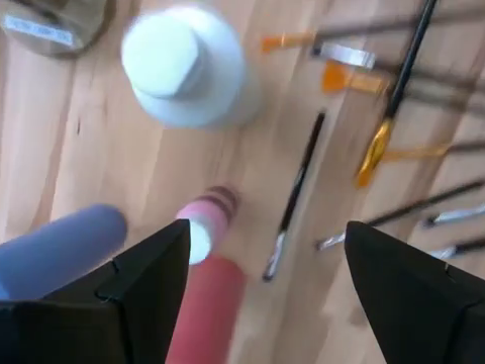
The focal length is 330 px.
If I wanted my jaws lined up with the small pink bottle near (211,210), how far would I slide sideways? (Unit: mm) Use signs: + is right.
-28

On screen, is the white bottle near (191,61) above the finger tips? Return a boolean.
true

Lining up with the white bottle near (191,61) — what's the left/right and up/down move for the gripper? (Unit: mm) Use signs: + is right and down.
-26, -57

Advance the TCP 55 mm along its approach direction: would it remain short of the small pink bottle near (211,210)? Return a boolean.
true

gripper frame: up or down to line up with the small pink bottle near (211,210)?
down

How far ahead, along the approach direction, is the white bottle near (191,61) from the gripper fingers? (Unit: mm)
19

